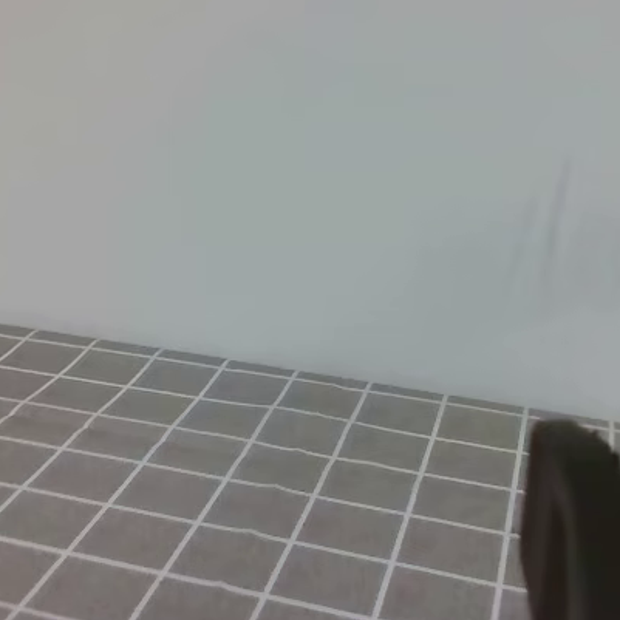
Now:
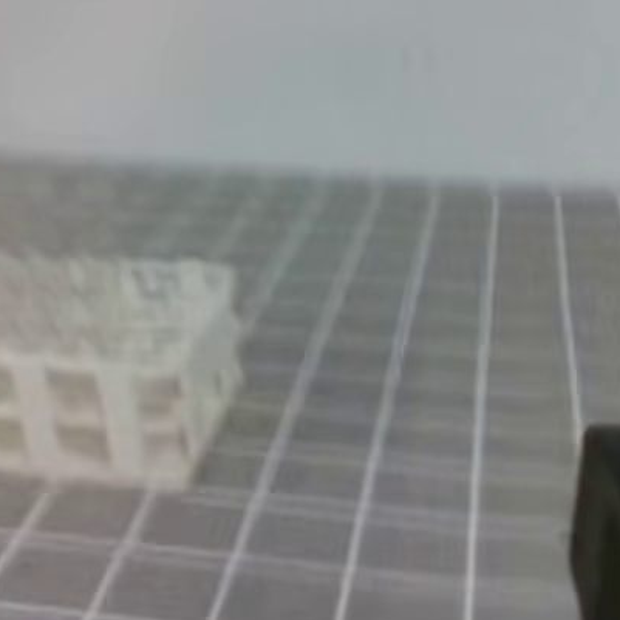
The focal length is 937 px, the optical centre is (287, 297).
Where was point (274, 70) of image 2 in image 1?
[551, 296]
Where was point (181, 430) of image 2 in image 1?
out of view
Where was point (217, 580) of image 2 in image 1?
out of view
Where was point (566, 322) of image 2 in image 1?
out of view
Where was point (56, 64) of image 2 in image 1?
[234, 248]
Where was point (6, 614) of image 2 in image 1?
out of view
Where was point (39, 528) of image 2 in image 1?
out of view
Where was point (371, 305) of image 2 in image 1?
out of view
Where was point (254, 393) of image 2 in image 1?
out of view
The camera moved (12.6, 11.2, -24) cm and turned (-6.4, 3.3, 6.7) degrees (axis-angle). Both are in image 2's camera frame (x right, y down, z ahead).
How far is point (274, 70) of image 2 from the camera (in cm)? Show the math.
Same point in image 1: (551, 296)
Lens distortion: small
Corrected for the turn = (551, 296) rotated by (6.4, -3.3, -6.7) degrees = (488, 164)
Shift in x = 488 − 274 = 214 px
Pixels from centre = 488 − 287 = 201 px
Depth = (focal length × move right − pixels from centre × move ahead) / shift = (937 × 12.6 − 201 × (-24)) / 214 = (11806.2 − (-4824)) / 214 = 16630.2 / 214 = 77.7 cm
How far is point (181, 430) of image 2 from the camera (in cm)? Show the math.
Same point in image 1: out of view, so can't triangulate
Estimated depth ≈ 42.6 cm
